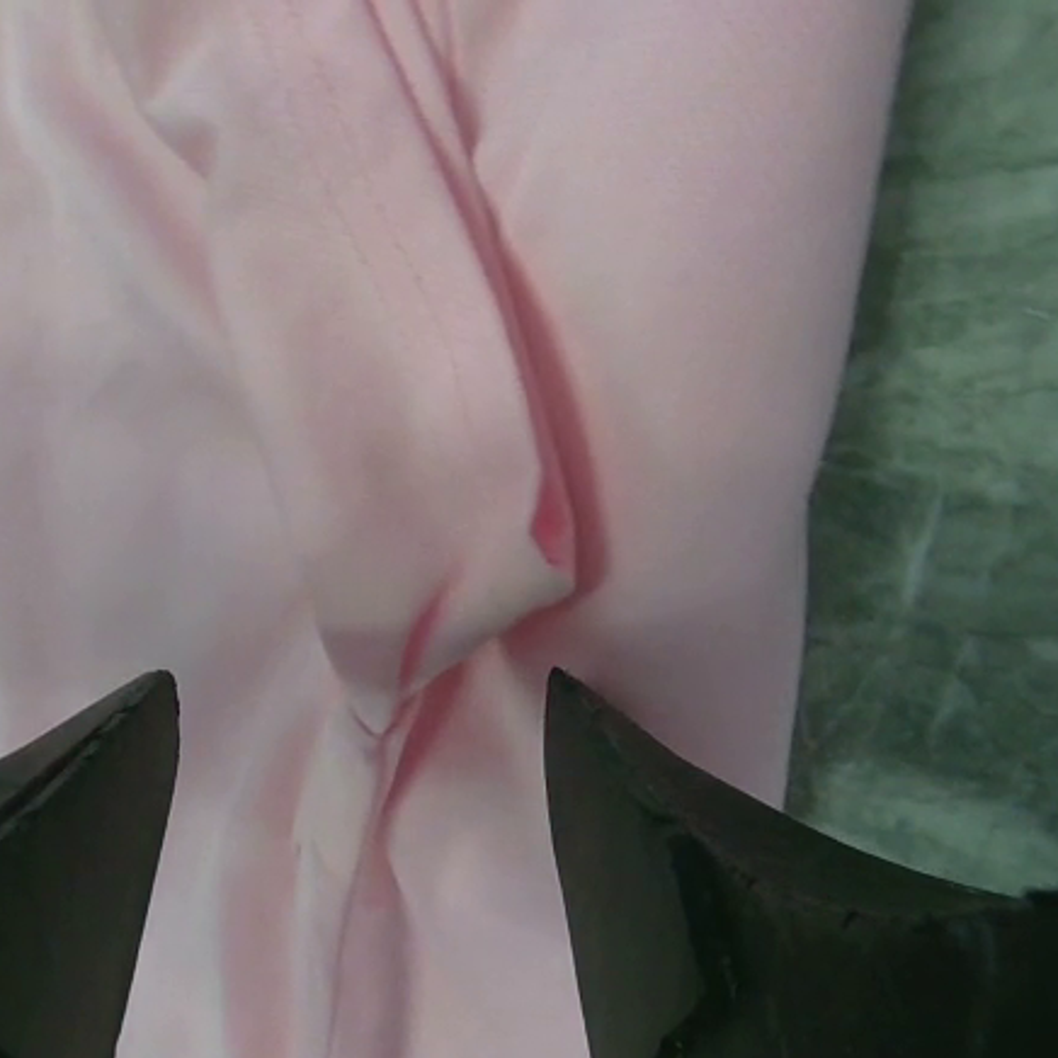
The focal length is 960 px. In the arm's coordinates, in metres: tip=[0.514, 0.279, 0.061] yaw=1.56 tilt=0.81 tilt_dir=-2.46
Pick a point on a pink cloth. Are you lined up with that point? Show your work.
Pink cloth: pixel (396, 338)
Going straight down, the gripper lands at: (411, 664)
Error right in the image ≈ -0.004 m
Error up in the image ≈ 0.053 m
Image right, in the arm's axes = (cos(yaw), sin(yaw)) = (cos(1.56), sin(1.56)) = (0.011, 1.000)
Image up, in the arm's axes = (-sin(yaw), cos(yaw)) = (-1.000, 0.011)
Move = error right × image right + error up × image up = -0.004 × (0.011, 1.000) + 0.053 × (-1.000, 0.011) = (-0.053, -0.003) m
Target = tip + move = (0.514, 0.279) + (-0.053, -0.003) = (0.461, 0.276) m
Distance to move = √((-0.053)² + (-0.003)²) = 0.053 m
Lined up (within 0.02 m)? 0.053 ≥ 0.02, so no
